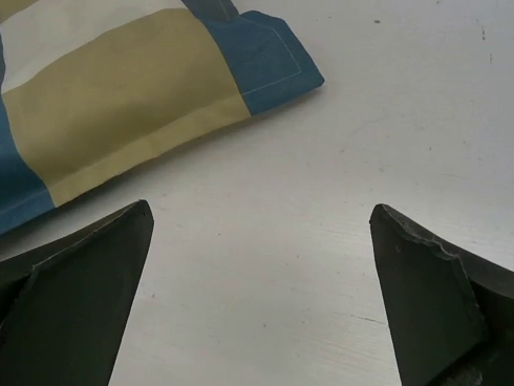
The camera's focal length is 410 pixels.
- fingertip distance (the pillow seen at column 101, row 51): 29.9 cm
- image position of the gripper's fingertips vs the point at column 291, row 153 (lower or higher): lower
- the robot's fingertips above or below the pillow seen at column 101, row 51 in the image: below
